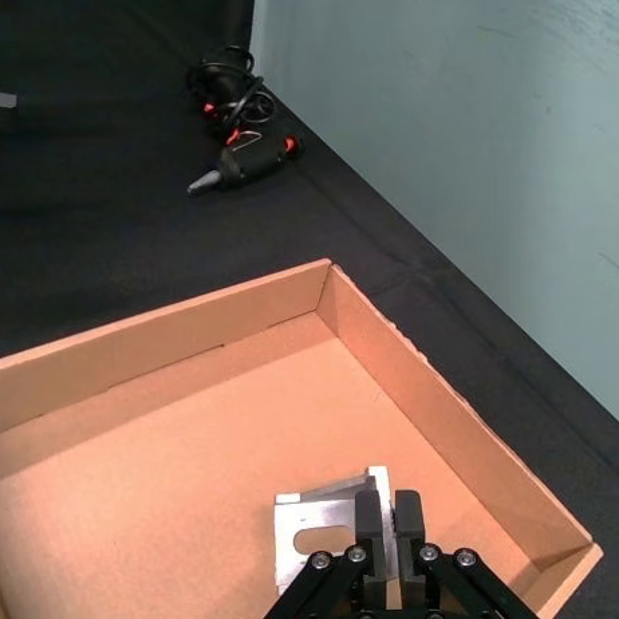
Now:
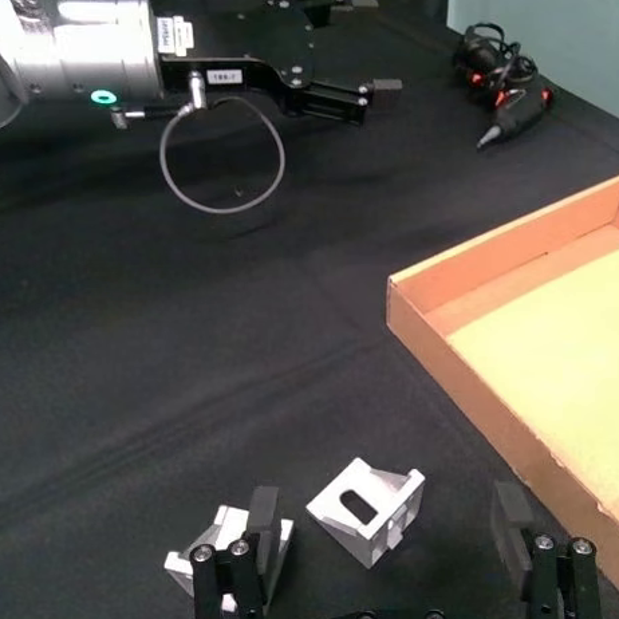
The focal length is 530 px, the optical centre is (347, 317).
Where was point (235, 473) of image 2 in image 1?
out of view
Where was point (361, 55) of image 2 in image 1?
[94, 50]
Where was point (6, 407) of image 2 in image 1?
out of view
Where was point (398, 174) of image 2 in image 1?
[69, 212]
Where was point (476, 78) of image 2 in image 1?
[208, 108]
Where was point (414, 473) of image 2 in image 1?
out of view
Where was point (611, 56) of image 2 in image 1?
[399, 114]
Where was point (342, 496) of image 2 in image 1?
out of view
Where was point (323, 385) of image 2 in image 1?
out of view
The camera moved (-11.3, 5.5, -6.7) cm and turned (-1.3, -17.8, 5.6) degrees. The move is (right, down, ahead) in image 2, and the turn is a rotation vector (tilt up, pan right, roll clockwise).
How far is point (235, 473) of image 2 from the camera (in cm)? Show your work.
Same point in image 1: out of view, so can't triangulate
Estimated depth ≈ 25.9 cm
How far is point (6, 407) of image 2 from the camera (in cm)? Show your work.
Same point in image 1: out of view, so can't triangulate
Estimated depth ≈ 28.4 cm
